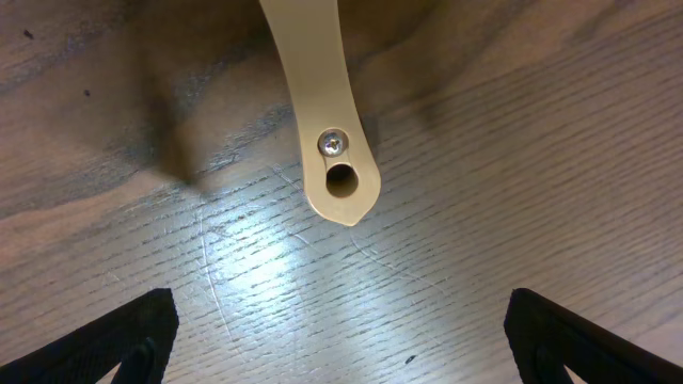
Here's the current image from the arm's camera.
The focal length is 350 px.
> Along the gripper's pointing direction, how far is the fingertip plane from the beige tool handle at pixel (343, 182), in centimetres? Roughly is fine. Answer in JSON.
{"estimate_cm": 3}
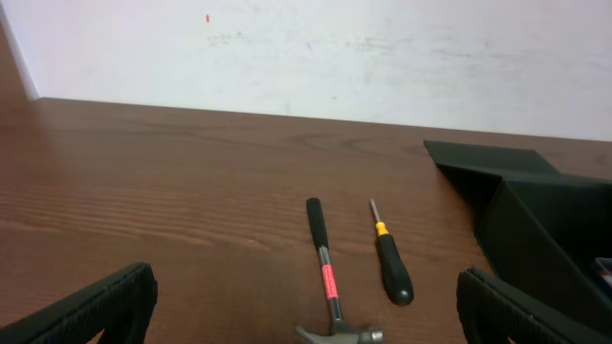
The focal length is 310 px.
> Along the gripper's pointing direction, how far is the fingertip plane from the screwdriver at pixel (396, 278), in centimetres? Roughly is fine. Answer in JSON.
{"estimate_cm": 14}
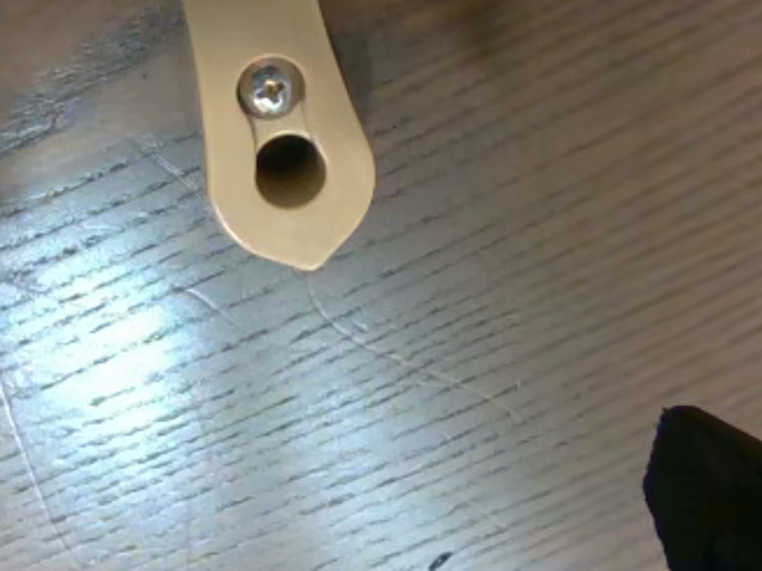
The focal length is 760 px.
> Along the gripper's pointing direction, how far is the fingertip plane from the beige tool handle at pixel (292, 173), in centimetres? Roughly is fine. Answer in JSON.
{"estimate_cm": 3}
